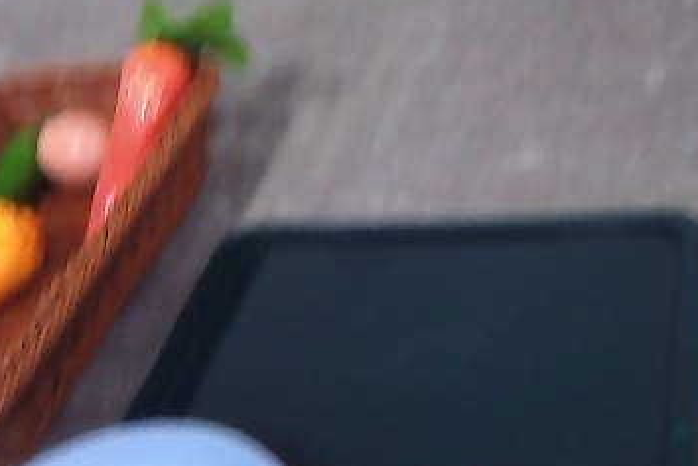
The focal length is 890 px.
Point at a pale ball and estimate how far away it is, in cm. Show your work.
Pixel: (69, 143)
Endpoints: (63, 185), (79, 109)
Apparent span = sqrt((79 - 63)**2 + (185 - 109)**2) = 78 px
Real span ~ 4.8 cm
Distance from the camera = focal length * real span / apparent span = 890 * 4.8 / 78 = 54.8 cm
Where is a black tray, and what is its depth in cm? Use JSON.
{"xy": [448, 362], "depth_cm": 40.2}
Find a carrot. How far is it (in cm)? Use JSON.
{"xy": [146, 113], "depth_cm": 50.0}
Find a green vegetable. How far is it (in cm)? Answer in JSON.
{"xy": [10, 168], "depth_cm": 56.2}
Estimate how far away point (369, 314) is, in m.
0.437
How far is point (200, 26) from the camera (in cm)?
51.2
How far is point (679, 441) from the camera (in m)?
0.341
